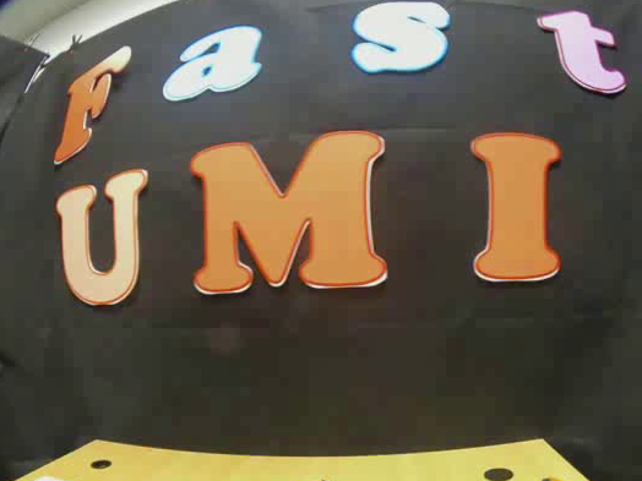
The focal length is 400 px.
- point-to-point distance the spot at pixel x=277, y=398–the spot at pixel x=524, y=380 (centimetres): 49
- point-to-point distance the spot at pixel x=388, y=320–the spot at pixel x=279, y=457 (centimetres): 41
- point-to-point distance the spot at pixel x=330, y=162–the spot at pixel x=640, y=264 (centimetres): 65
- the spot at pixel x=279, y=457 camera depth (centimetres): 70
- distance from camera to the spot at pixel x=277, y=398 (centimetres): 69
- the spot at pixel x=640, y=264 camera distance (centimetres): 59
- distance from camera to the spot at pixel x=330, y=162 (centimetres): 68
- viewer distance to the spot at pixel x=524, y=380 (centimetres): 63
